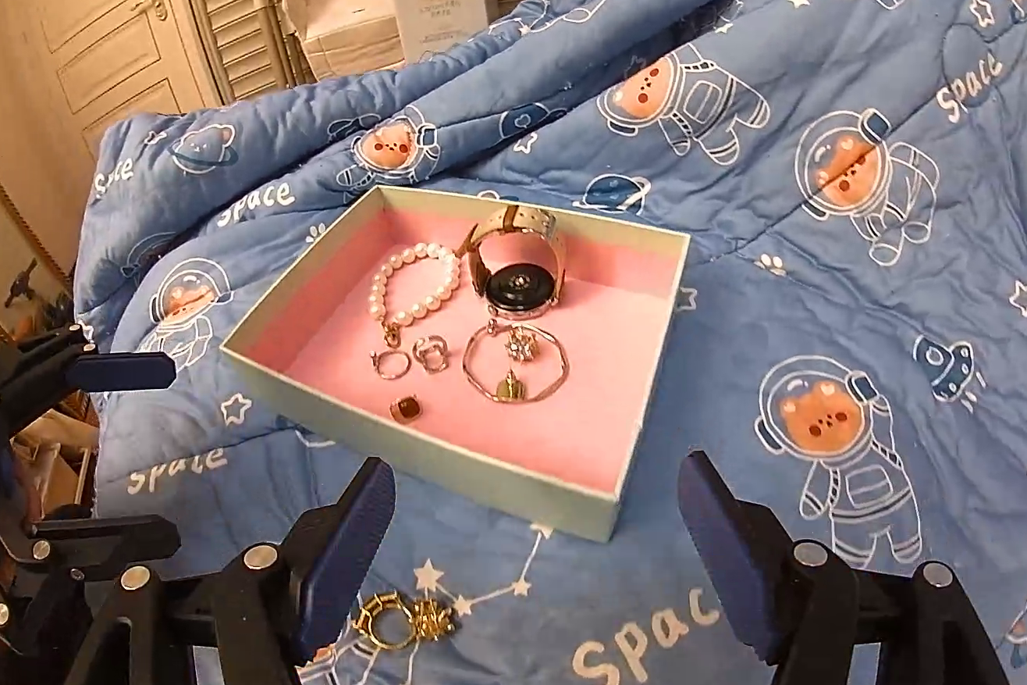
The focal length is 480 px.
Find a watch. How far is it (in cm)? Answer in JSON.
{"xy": [520, 269], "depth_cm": 27.7}
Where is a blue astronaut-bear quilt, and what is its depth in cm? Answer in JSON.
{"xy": [890, 276], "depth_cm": 24.2}
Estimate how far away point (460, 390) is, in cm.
23.7
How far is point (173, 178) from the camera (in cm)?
27.9
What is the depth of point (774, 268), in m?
0.27
